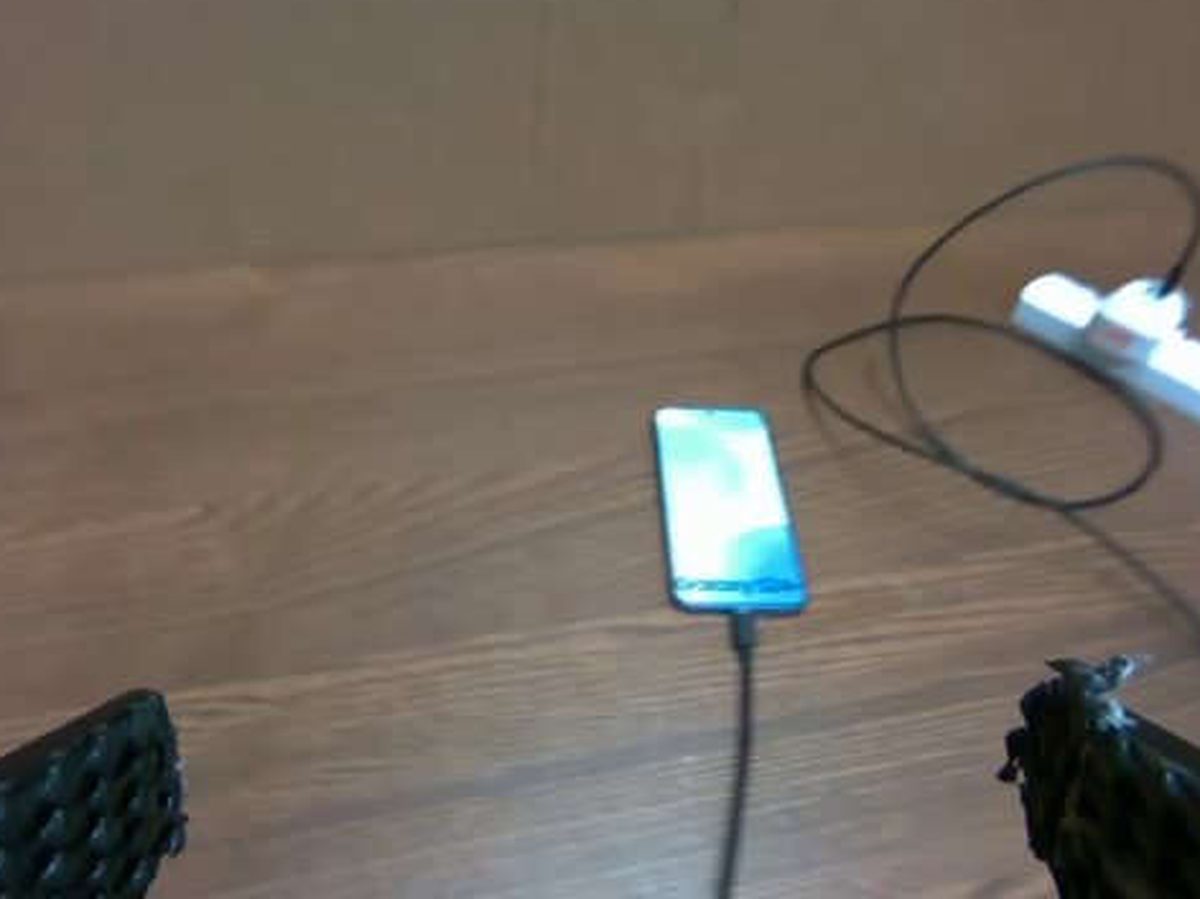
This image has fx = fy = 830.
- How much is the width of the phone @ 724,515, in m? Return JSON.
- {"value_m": 0.077}
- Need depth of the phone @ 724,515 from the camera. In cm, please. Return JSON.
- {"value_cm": 49.4}
